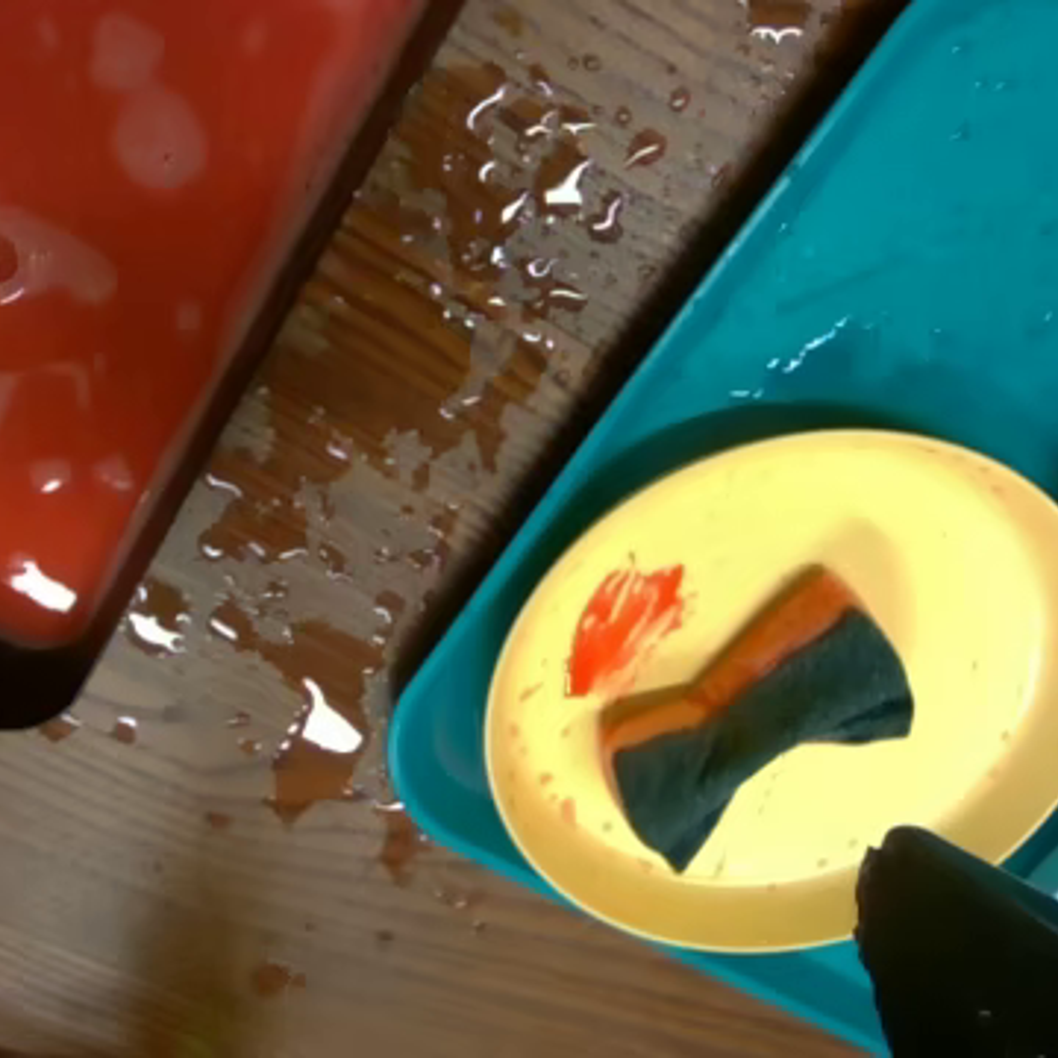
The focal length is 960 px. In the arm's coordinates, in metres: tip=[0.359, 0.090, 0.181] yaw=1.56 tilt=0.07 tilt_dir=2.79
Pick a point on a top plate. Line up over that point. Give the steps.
Top plate: pixel (959, 553)
Going straight down, the gripper lands at: (387, 397)
Offset right in the image ~ 0.169 m
Offset up in the image ~ -0.045 m
Image right, in the arm's axes = (cos(yaw), sin(yaw)) = (cos(1.56), sin(1.56)) = (0.011, 1.000)
Image up, in the arm's axes = (-sin(yaw), cos(yaw)) = (-1.000, 0.011)
Move = offset right * image right + offset up * image up = 0.169 * (0.011, 1.000) + (-0.045) * (-1.000, 0.011) = (0.047, 0.169) m
Goal = tip + move = (0.359, 0.090) + (0.047, 0.169) = (0.406, 0.259) m
Distance to move = sqrt(0.047**2 + 0.169**2) = 0.175 m
Lined up before moving (within 0.02 m)? 0.175 >= 0.02, so no
